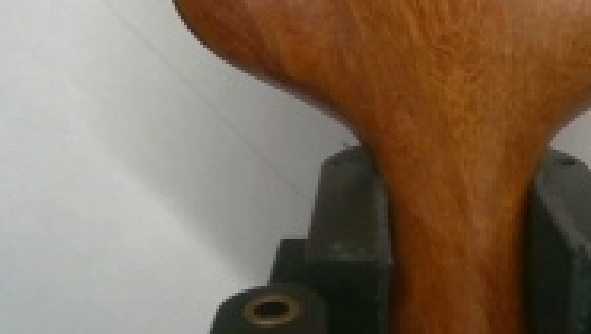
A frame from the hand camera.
Input: Give me the range from the camera to the spot at pixel (39, 236). Use centimetres.
Output: The camera is 18.8 centimetres from the spot at pixel (39, 236).
Input: What distance separates the spot at pixel (309, 74) from the camera? Use centimetres.
Output: I'd say 8.8 centimetres.
Input: From the camera, how far is the spot at pixel (179, 160)? Use centimetres.
Output: Its depth is about 18.7 centimetres.
Input: Work out how far the spot at pixel (150, 128) is from the camera's viewpoint. Use centimetres.
Output: Roughly 19.2 centimetres from the viewpoint.
Input: Tell me how far it is between the spot at pixel (309, 74) and the spot at pixel (179, 160). Use centimetres.
Output: About 10.4 centimetres.
Input: Looking at this photo, what's the depth of the spot at pixel (405, 192)? Use centimetres.
Output: Somewhere near 8.6 centimetres.
Input: What distance separates the spot at pixel (424, 316) from the camera? Use centimetres.
Output: Somewhere near 8.3 centimetres.
Input: Need depth of the spot at pixel (354, 90) from the camera. Use centimetres.
Output: I'd estimate 8.6 centimetres.
